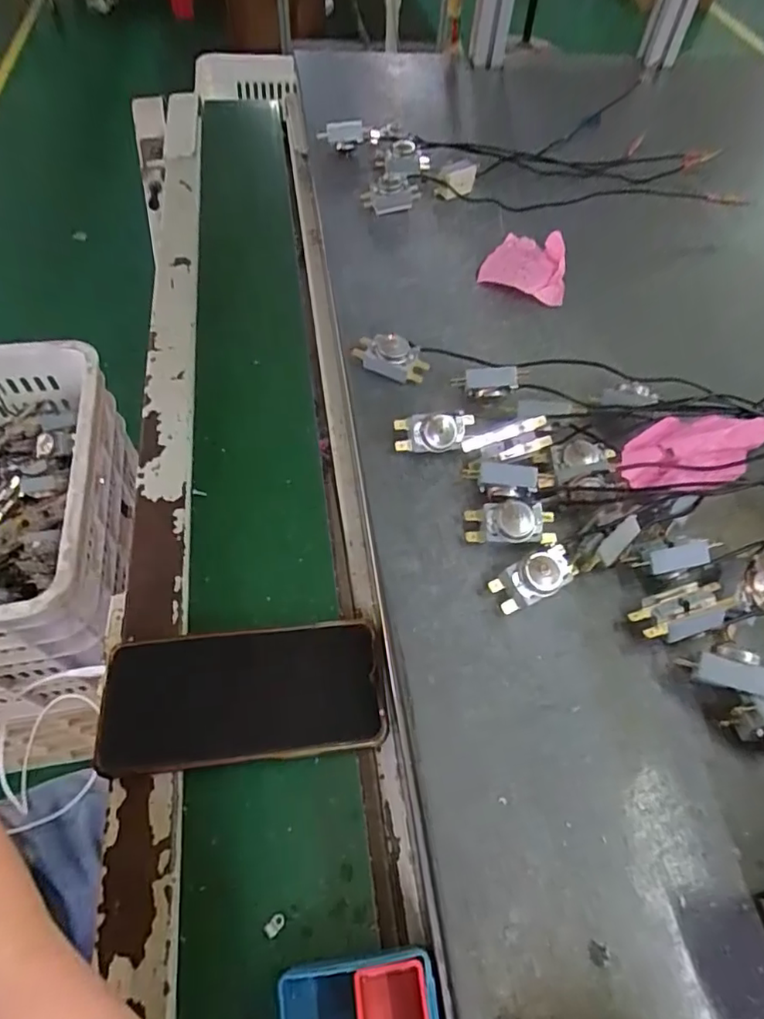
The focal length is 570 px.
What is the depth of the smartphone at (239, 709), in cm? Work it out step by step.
Edges: (98, 717), (380, 685)
Actual span parallel to the image plane: about 17.0 cm
Span in the image = sqrt((380 - 98)^2 + (717 - 685)^2) = 284 px
Depth = focal length * actual span / span in the image = 570 * 17.0 / 284 = 34.1 cm
